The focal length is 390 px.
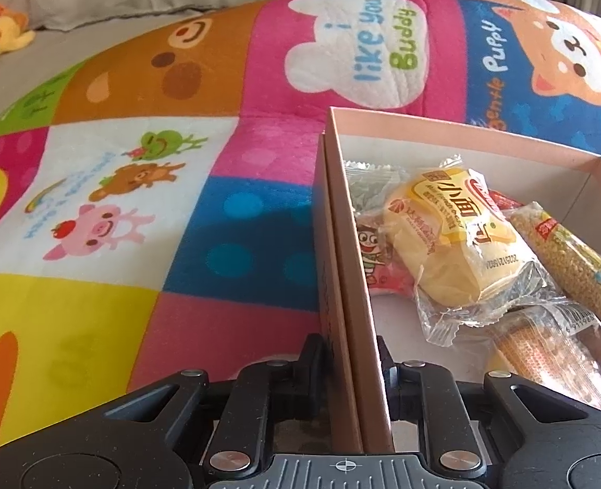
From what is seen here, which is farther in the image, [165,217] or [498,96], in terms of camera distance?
[498,96]

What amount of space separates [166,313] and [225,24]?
0.28 m

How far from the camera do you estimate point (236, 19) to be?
0.33 m

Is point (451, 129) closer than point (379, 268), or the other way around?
point (379, 268)

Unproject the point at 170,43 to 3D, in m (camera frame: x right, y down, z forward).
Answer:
(-0.129, -0.190, 0.323)

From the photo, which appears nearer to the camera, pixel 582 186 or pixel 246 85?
pixel 582 186

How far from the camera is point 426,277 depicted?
15.2 cm

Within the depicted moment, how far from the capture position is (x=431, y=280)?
0.494 ft

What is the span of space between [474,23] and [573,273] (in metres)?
0.28

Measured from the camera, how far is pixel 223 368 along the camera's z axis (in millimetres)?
156

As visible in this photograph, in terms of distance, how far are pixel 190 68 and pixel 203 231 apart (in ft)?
0.62

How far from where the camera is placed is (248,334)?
16.8cm

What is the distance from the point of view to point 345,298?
0.366 feet

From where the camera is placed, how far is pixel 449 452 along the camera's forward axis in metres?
0.06

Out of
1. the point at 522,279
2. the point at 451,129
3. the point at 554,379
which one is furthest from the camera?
the point at 451,129

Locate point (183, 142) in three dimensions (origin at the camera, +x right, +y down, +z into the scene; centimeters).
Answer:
(-9.9, -8.5, 30.9)

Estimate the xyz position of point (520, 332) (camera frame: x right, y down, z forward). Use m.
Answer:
(0.091, 0.037, 0.141)

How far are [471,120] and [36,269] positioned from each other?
35.5 centimetres

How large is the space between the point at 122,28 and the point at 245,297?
3.069 feet

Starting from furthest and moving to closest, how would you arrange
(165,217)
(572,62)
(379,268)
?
(572,62) > (165,217) > (379,268)

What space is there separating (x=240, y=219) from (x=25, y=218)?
0.581ft

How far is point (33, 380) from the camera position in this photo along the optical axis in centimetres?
13.9

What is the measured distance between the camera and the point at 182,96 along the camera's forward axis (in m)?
0.32
